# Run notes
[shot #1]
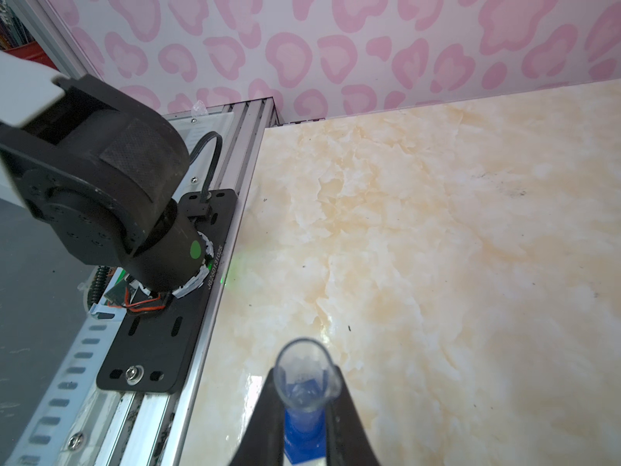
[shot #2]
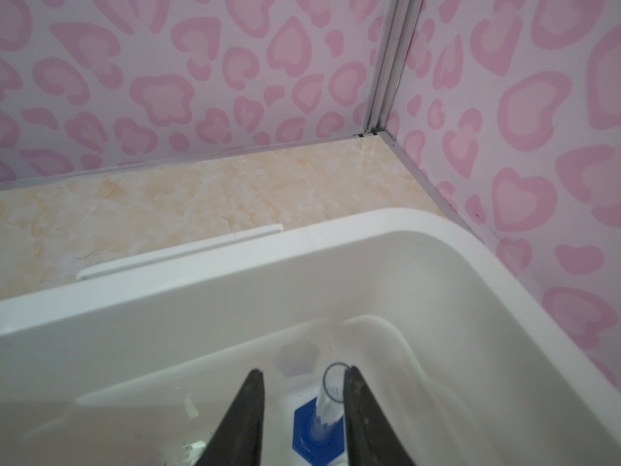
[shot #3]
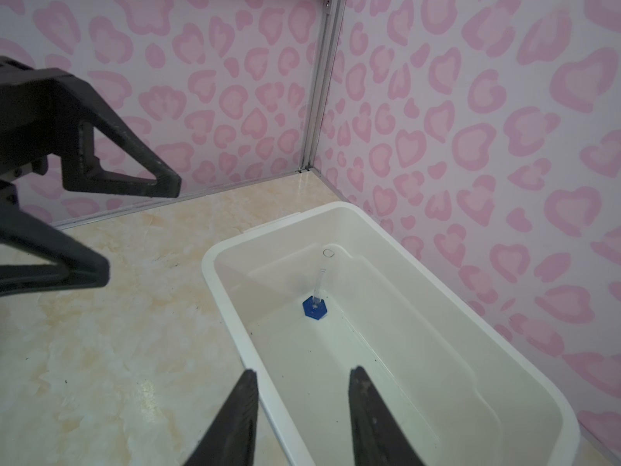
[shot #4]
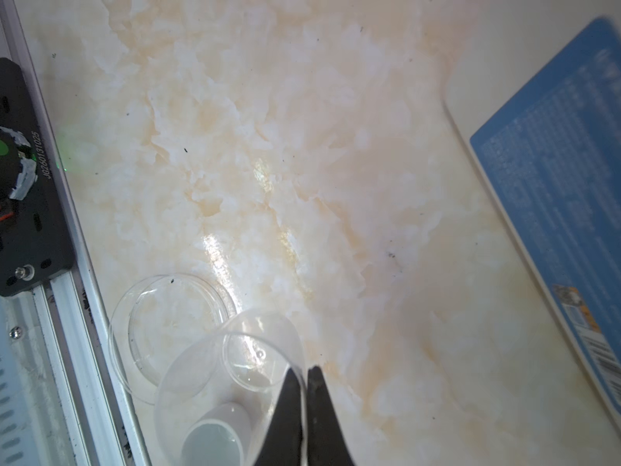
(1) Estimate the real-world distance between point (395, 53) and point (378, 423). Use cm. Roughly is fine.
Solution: 26 cm.
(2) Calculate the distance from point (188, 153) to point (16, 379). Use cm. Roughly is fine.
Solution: 23 cm.
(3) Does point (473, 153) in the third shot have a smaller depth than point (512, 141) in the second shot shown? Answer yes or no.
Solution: No.
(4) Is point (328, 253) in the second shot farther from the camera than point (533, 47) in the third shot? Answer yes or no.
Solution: No.
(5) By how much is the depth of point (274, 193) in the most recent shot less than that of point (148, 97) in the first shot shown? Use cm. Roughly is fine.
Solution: 24 cm.
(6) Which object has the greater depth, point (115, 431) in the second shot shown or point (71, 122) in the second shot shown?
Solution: Point (71, 122) in the second shot shown.
